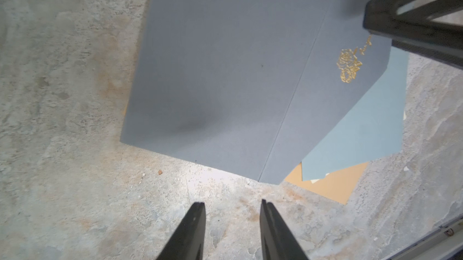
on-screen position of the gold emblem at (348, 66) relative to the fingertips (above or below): above
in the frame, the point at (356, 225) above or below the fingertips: below
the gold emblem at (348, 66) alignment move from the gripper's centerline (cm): right 9, up 5
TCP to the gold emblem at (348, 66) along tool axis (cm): 8
